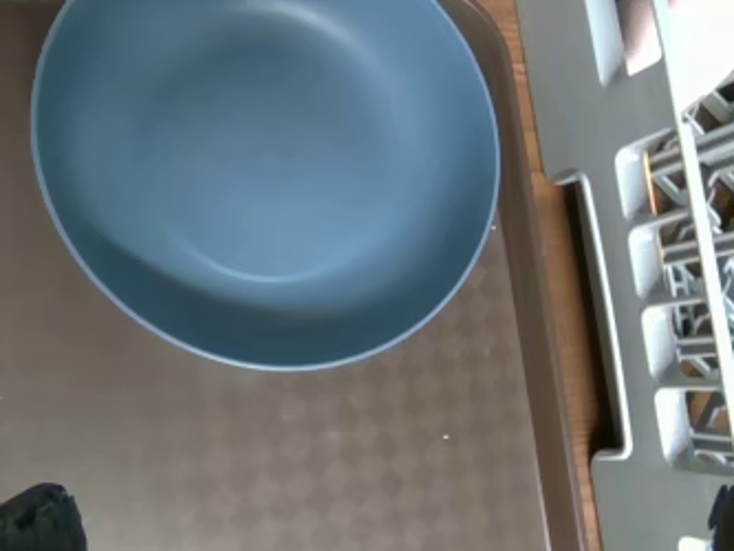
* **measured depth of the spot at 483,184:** 34.0 cm
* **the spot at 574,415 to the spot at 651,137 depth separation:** 5.7 cm
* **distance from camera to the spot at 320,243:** 35.4 cm
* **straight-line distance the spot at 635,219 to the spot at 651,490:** 13.4 cm
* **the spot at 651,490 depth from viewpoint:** 34.9 cm
